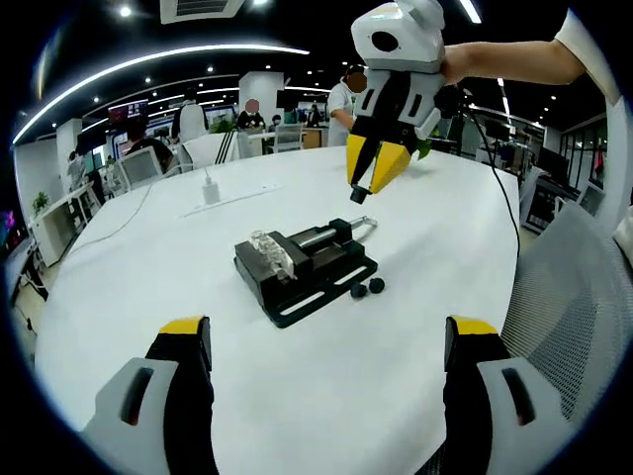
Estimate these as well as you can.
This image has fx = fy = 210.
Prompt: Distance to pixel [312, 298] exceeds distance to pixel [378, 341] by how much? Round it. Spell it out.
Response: five centimetres

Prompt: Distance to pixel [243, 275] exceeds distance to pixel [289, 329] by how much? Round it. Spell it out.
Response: five centimetres

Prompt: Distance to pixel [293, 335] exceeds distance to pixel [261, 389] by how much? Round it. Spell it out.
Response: five centimetres

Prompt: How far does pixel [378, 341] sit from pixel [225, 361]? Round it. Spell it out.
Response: fourteen centimetres

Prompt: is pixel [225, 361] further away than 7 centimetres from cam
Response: yes

